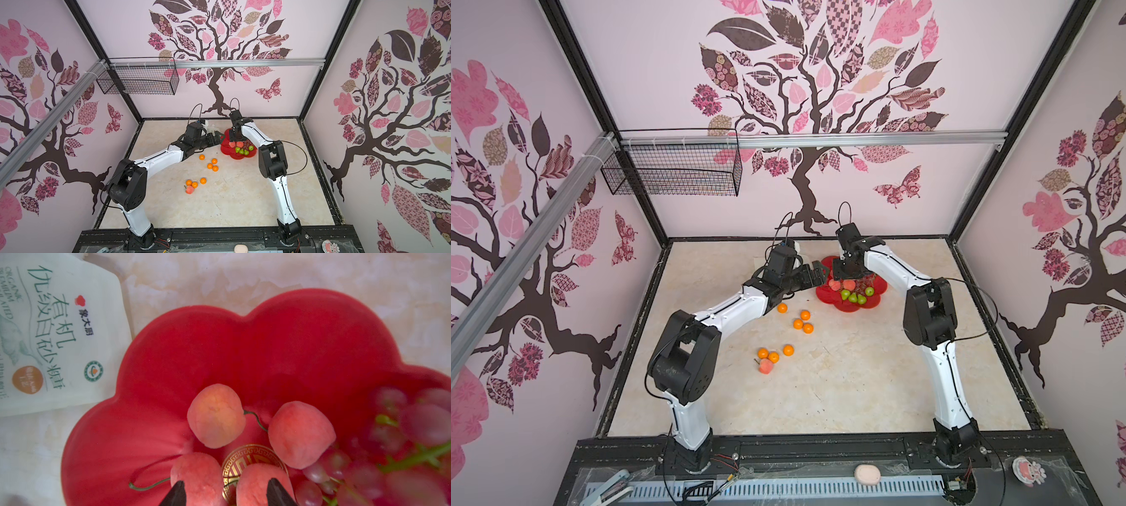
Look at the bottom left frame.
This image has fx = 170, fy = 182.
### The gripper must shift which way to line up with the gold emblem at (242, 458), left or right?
right

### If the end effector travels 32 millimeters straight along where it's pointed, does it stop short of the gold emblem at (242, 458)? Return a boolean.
true

